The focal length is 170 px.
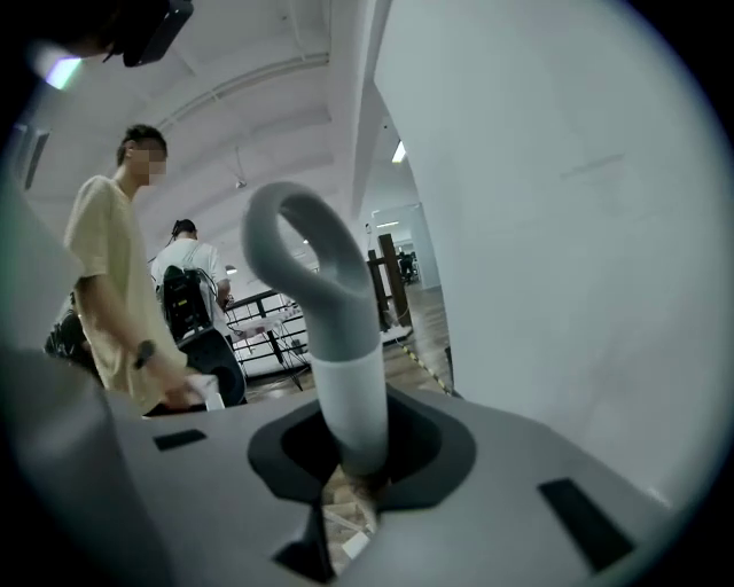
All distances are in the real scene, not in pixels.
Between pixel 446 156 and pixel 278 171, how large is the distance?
4342 millimetres

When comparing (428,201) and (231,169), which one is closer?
(428,201)

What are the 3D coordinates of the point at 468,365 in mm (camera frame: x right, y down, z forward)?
(496, 353, 758)

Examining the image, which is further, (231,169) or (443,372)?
(231,169)

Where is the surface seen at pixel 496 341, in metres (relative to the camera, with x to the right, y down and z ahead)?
(0.472, 0.174, 0.547)

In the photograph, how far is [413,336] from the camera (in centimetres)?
203.5

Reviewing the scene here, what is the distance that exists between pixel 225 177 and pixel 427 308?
4896mm

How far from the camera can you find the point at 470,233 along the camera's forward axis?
542 mm

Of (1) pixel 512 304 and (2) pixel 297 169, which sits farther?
(2) pixel 297 169

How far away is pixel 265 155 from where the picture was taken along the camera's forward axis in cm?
257.3

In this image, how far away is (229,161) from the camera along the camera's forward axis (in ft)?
7.345

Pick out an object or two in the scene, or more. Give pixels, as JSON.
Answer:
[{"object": "grey loop handle", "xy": [315, 264]}]

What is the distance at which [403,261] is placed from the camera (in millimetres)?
4920

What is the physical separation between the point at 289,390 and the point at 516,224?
80.99 inches

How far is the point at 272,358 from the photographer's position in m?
2.079

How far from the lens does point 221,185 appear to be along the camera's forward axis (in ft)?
9.052

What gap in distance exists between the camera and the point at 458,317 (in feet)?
2.514

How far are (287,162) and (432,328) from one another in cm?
435.1
